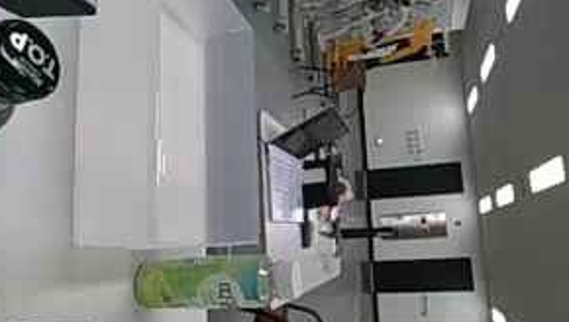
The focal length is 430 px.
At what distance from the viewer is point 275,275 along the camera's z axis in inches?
16.83

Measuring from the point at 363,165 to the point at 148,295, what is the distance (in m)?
6.92

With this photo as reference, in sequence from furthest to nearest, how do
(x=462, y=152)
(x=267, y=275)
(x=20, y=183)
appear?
(x=462, y=152) > (x=267, y=275) > (x=20, y=183)

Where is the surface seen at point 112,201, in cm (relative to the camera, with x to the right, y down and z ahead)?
(-14.7, 3.5, 37.2)

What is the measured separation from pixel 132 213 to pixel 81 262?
0.08m

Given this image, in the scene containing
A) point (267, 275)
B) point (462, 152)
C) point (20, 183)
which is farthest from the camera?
point (462, 152)

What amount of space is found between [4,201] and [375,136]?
718.8 centimetres

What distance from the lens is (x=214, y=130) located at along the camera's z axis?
64.5 cm

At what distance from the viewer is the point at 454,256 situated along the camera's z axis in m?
6.88

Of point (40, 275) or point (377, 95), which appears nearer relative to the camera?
point (40, 275)

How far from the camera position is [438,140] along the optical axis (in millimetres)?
7116

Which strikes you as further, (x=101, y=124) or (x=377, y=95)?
(x=377, y=95)

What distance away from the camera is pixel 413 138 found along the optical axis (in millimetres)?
7178

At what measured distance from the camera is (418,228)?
6.98 meters

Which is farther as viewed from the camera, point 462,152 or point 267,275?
point 462,152

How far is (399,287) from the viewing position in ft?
22.79

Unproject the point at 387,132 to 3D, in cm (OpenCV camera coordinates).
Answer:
(177.0, -48.7, 724.9)

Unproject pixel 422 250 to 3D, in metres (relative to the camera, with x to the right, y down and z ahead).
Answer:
(2.318, 1.495, 7.001)

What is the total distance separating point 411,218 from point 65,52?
23.239 ft

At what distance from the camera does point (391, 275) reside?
23.010 feet

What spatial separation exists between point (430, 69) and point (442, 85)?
1.110 ft

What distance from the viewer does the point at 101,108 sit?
0.39 meters

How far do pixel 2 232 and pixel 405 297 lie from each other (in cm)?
728.1
